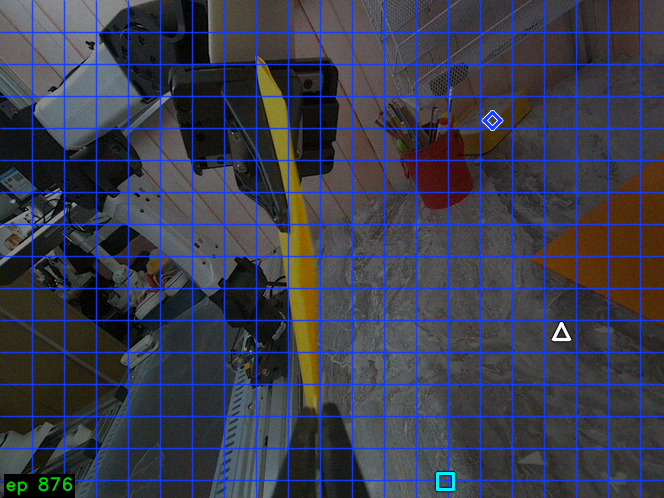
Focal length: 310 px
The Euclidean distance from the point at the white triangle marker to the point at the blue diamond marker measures 42.3cm.
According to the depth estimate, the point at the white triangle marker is 31.1cm from the camera.
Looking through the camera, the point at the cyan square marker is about 27.6cm away.
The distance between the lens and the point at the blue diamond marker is 59.3cm.
